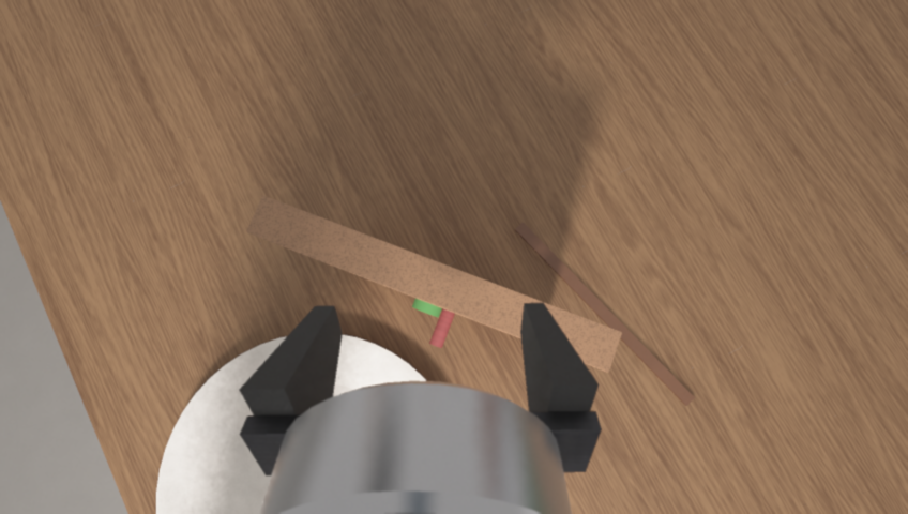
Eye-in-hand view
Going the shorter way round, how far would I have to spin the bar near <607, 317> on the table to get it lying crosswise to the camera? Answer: 47°.
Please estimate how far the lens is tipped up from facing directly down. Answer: 8°.
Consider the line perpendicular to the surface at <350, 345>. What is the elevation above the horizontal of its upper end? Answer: 70°.
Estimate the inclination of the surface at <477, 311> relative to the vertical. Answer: 90°.
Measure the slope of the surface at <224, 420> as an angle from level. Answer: 17°.
